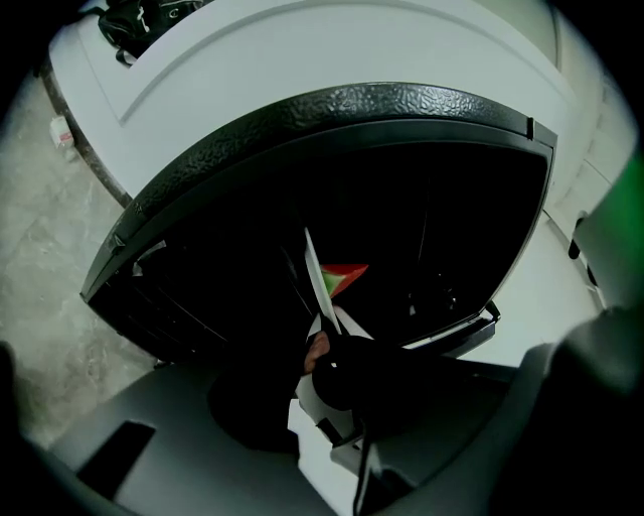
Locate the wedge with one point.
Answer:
[344, 276]

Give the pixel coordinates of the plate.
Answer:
(318, 282)

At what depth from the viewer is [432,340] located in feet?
0.790
